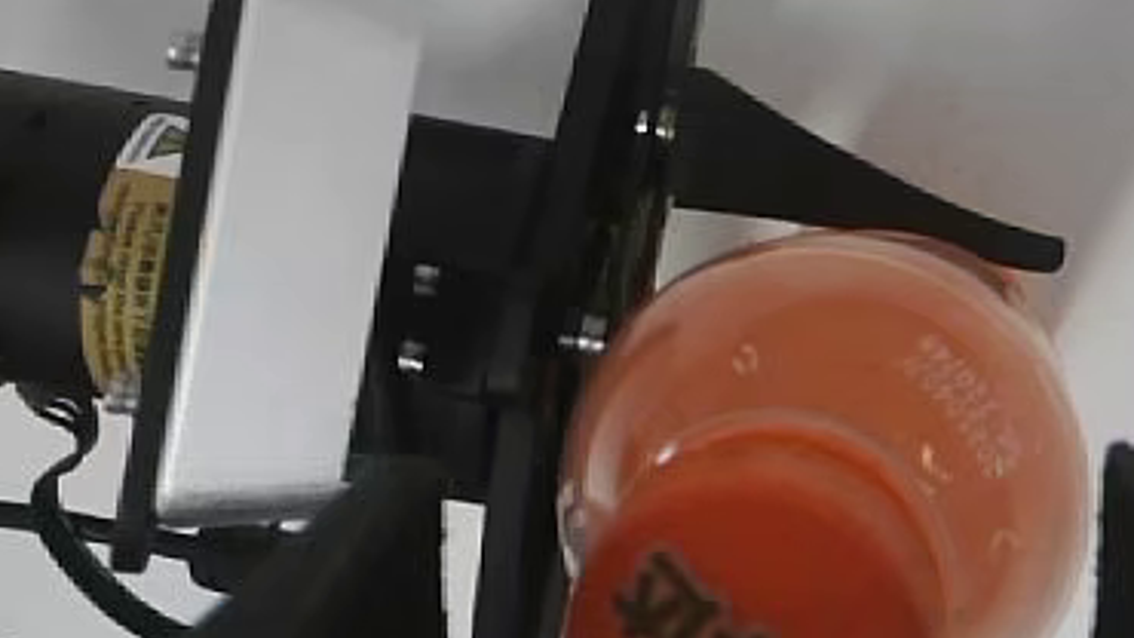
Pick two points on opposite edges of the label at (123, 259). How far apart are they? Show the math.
True size ≈ 4.8 cm
Endpoints: (99, 391), (149, 117)
Apparent size = √((149 - 99)² + (391 - 117)²) = 279 px
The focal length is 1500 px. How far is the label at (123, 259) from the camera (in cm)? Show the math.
Distance = focal length × true size / apparent size = 1500 × 4.8 / 279 = 25.8 cm
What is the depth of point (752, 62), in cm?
35.5
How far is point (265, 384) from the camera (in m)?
0.187
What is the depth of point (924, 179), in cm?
35.0
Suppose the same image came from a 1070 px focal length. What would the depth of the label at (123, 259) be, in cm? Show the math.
Distance = focal length × true size / apparent size = 1070 × 4.8 / 279 = 18.4 cm
